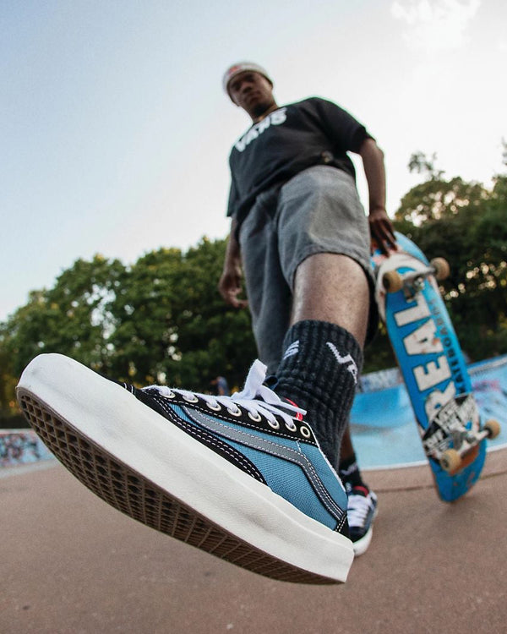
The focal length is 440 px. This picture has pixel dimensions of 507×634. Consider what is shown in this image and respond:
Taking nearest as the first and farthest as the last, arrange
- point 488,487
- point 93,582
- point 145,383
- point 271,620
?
point 271,620, point 93,582, point 488,487, point 145,383

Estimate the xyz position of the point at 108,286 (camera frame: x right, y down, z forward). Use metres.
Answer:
(-7.14, -1.52, 21.75)

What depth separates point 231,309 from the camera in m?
21.1

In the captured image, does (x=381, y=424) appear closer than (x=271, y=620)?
No

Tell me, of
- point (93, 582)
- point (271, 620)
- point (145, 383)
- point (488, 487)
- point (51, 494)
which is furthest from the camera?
point (145, 383)

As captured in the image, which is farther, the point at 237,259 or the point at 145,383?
the point at 145,383

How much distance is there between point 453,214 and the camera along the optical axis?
26.7 meters

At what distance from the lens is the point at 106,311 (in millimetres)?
20828

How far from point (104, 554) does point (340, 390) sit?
105 centimetres

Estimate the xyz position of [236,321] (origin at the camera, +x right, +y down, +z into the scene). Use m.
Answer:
(-0.80, 0.21, 20.28)

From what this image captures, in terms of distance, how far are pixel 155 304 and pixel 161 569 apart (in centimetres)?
1973

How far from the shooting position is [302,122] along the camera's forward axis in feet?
5.68

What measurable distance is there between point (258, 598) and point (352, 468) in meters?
0.75

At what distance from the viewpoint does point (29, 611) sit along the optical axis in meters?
1.05

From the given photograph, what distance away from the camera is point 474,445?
6.15ft

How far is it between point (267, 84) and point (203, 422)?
1.89 meters

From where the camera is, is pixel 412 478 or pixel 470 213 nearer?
pixel 412 478

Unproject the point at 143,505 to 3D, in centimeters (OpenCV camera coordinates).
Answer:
(-17, 30, 69)

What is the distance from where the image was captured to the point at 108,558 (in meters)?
1.42

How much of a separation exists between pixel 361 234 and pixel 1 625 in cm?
134

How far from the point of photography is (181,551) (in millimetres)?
1467

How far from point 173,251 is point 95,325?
5805 millimetres

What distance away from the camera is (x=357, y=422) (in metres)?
9.79
